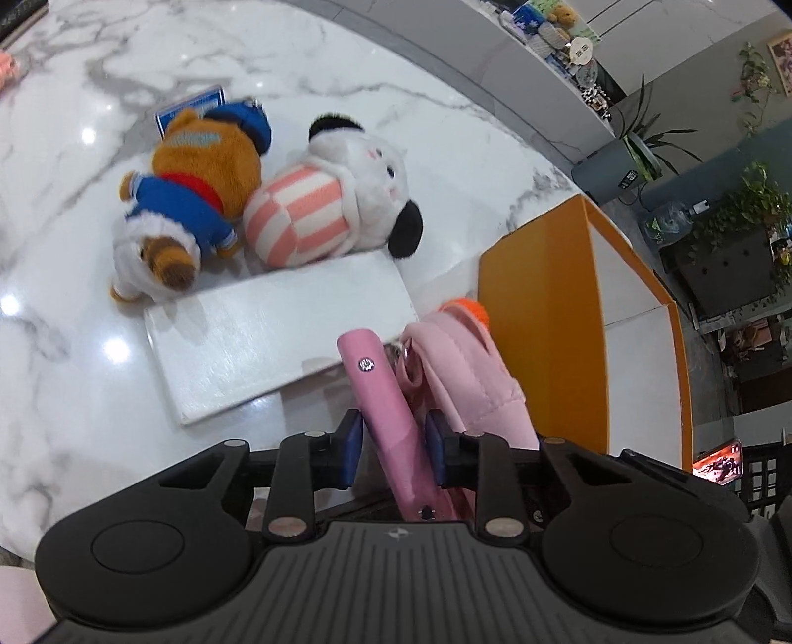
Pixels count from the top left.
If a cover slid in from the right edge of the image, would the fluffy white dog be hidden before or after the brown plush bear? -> Before
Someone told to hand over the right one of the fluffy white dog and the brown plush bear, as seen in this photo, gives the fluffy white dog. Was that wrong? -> No
